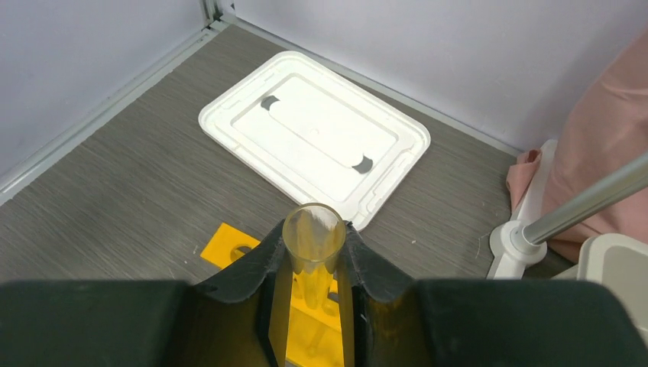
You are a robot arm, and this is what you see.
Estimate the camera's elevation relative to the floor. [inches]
Approx. 15.5 inches.
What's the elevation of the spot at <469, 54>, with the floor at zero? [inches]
Approx. 4.0 inches.
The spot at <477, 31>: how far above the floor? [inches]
Approx. 5.3 inches.
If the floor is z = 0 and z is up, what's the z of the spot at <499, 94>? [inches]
Approx. 2.5 inches.
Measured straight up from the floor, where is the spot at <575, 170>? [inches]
Approx. 4.4 inches.
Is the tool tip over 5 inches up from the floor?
Yes.
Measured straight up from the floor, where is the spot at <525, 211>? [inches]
Approx. 0.9 inches.
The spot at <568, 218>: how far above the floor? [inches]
Approx. 4.3 inches.
